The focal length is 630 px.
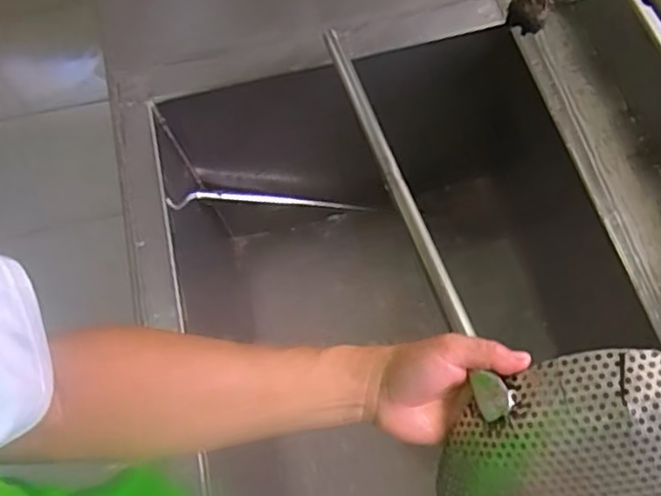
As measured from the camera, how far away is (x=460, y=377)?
1.490 ft

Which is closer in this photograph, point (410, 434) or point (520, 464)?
point (520, 464)

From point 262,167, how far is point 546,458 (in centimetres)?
65.9

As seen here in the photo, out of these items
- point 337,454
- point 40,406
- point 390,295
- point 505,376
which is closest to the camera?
point 40,406

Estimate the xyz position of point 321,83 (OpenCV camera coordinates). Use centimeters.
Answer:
(-0.5, -20.7, 82.1)

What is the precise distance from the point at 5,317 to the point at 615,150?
0.604 meters

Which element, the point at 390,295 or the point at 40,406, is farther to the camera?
the point at 390,295

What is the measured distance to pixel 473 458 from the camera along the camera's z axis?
455mm

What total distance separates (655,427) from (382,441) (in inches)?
22.50

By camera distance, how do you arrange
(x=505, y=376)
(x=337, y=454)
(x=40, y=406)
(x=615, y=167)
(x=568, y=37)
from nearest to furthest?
(x=40, y=406) < (x=505, y=376) < (x=615, y=167) < (x=568, y=37) < (x=337, y=454)

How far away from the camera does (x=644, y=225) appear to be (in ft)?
2.114

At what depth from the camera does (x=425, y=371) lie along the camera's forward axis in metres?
0.457

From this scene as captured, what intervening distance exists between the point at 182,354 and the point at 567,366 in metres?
0.267

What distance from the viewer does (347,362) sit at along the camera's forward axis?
474 mm

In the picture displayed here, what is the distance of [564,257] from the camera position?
3.139 feet

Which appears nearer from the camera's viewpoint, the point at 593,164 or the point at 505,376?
the point at 505,376

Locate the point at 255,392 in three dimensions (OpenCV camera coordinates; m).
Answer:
(-0.049, 0.103, 0.464)

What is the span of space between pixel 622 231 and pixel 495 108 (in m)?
0.284

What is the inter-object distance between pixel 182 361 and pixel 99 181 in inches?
85.46

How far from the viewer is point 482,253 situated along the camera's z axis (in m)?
1.039

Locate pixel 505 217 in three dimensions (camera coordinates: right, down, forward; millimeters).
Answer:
(284, -50, 984)

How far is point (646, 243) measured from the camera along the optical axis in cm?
63.4

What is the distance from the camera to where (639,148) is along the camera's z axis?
2.199 feet
